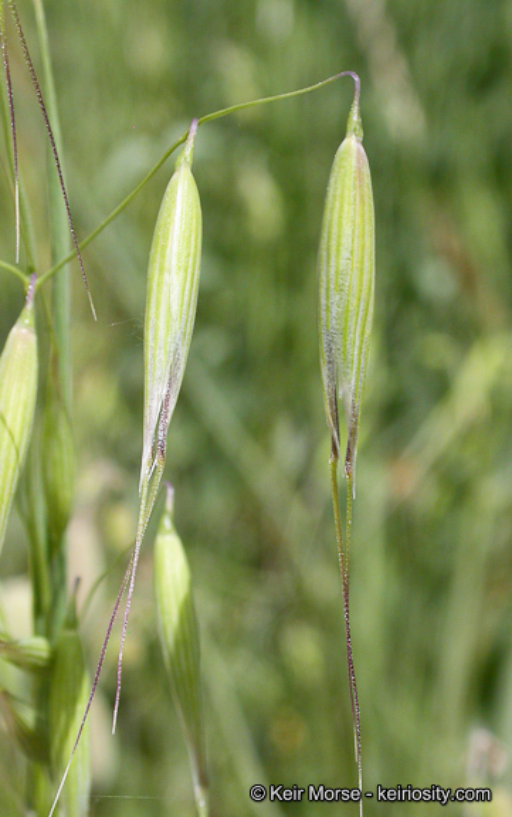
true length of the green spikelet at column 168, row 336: 4cm
